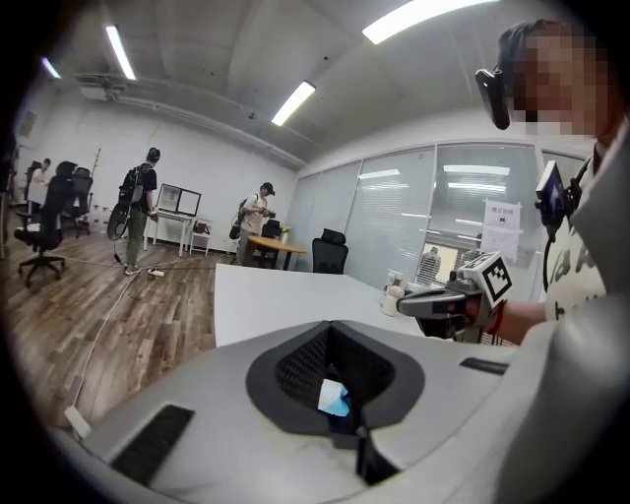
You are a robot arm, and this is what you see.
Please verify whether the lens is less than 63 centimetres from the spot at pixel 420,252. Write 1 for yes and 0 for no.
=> 0
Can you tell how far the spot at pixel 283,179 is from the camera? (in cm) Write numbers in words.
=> Three hundred fifty-eight centimetres
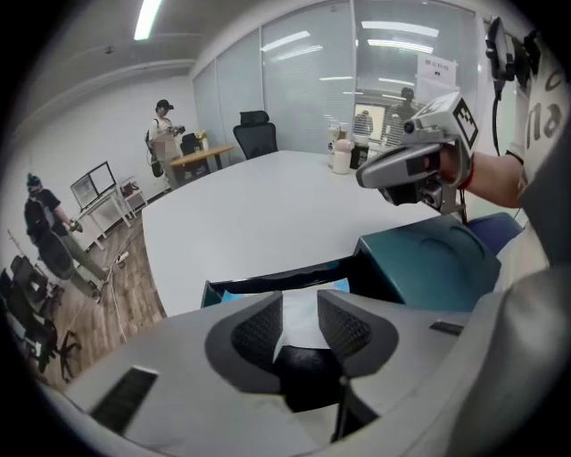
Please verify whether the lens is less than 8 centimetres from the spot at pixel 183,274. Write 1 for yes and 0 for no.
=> 0
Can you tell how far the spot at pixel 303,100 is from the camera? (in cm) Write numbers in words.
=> One hundred six centimetres
